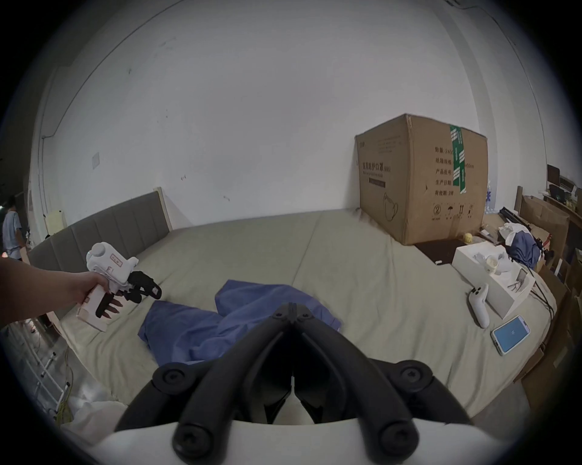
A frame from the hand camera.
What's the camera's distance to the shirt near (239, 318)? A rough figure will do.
349 millimeters.
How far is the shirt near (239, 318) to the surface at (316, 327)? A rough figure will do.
333 millimeters.
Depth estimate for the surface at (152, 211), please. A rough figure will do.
1031 millimeters.
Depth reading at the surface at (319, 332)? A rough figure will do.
74 millimeters.
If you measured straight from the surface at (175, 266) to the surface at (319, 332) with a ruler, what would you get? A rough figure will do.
760 millimeters.
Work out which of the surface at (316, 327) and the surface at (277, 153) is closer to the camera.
The surface at (316, 327).
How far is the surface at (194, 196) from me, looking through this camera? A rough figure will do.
1164 millimeters.
